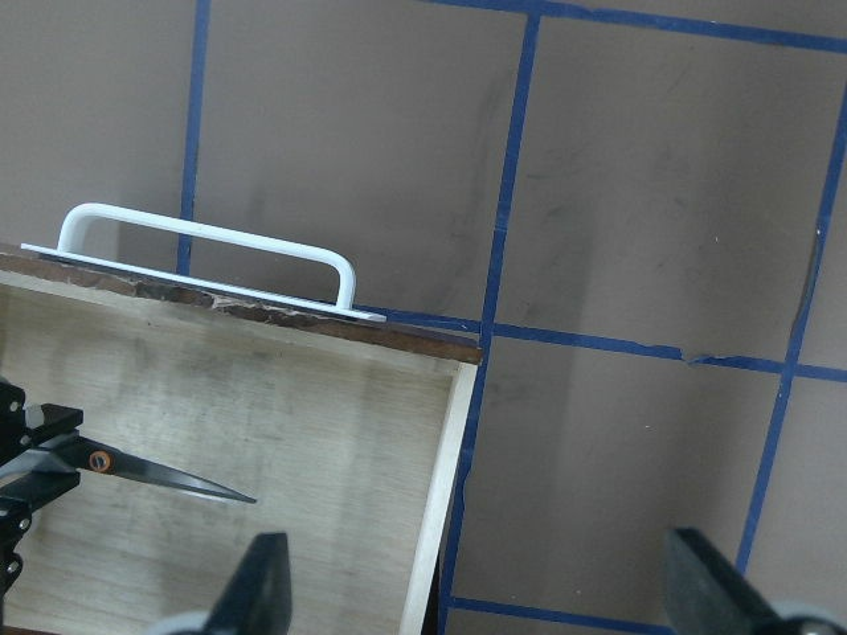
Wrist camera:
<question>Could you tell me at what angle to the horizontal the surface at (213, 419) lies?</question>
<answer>9 degrees.</answer>
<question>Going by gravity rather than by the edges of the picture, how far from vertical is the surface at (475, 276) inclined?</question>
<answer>90 degrees.</answer>
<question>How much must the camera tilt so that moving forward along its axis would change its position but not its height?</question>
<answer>80 degrees.</answer>
